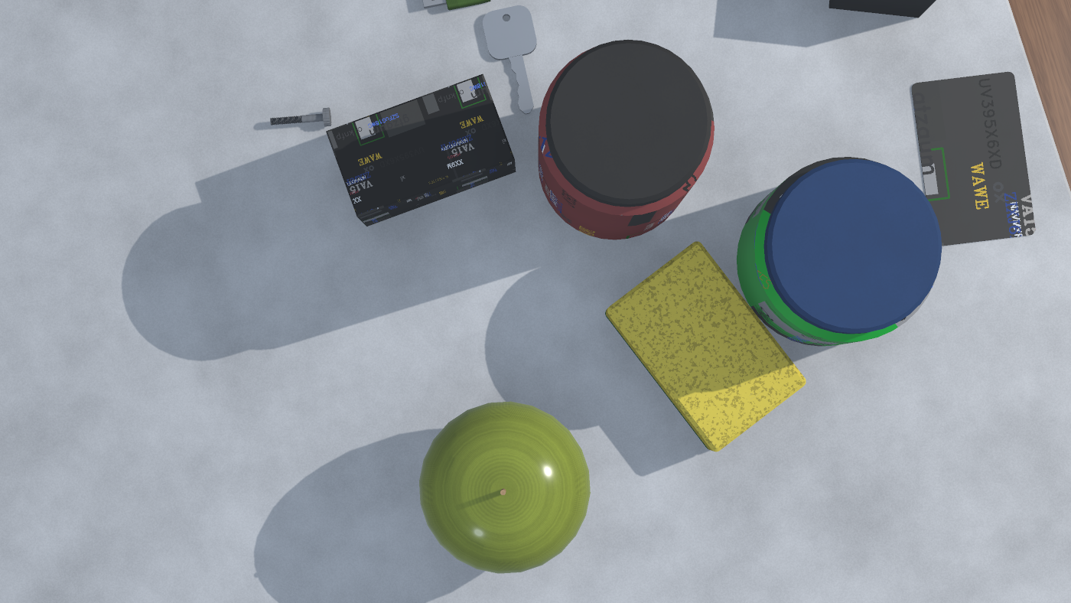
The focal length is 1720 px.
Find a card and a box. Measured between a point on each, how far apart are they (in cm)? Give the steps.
Card: pixel (974, 158), depth ≈ 89.0 cm
Box: pixel (422, 151), depth ≈ 84.0 cm
Offset across the image ≈ 28.3 cm
Depth offset = 89.0 - 84.0 = 5.0 cm
Straight-line distance = sqrt(offset across the image^2 + depth offset^2) = sqrt(28.3^2 + 5.0^2) = 28.7 cm
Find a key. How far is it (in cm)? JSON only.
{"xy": [512, 45], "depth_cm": 89.1}
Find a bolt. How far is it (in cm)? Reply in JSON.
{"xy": [304, 118], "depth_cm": 88.5}
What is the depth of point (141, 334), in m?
0.886
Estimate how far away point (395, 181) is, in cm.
84.0
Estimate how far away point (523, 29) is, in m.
0.891
